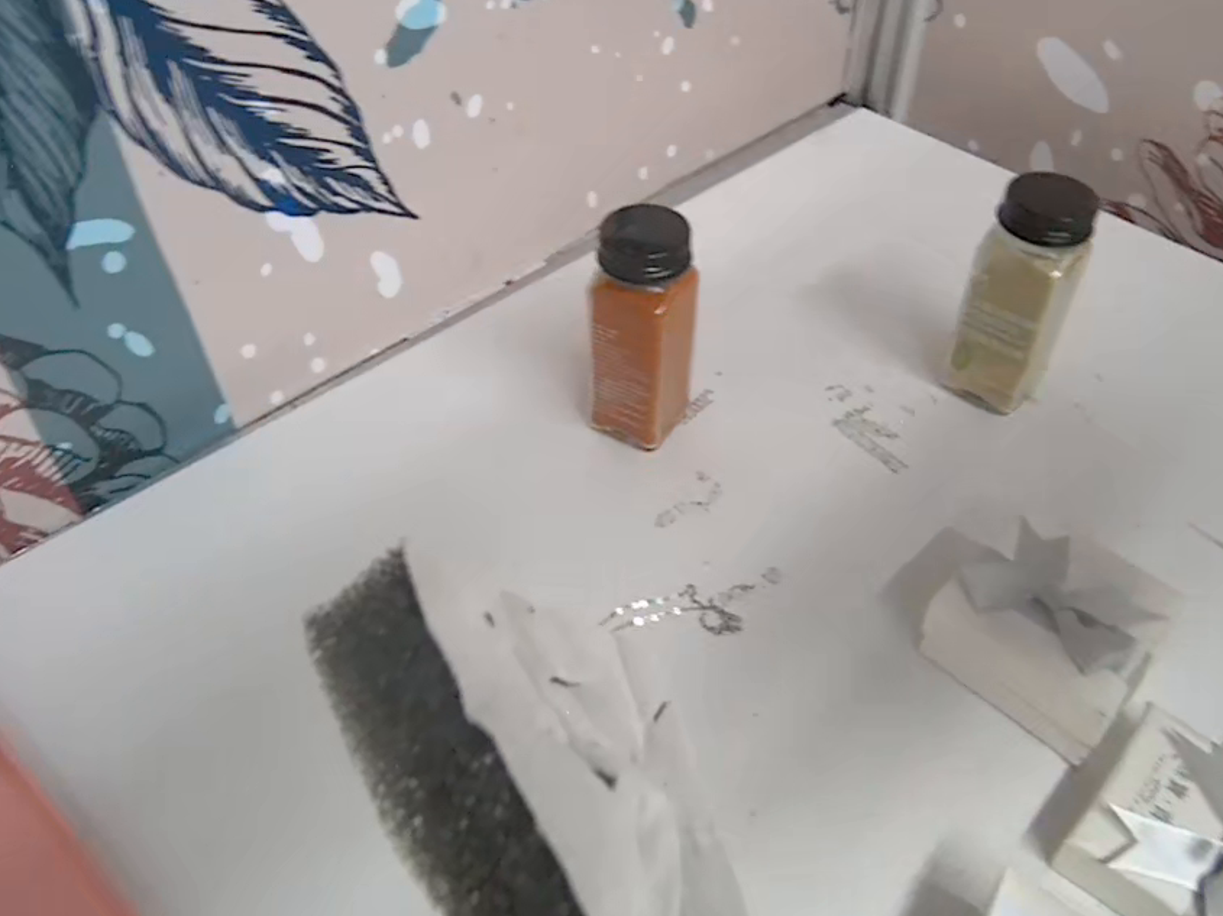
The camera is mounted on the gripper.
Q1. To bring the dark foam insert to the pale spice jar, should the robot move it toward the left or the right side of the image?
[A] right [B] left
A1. A

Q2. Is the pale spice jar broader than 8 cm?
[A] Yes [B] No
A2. B

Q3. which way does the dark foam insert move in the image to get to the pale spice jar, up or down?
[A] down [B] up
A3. B

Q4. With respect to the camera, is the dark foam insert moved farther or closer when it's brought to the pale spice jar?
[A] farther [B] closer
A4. A

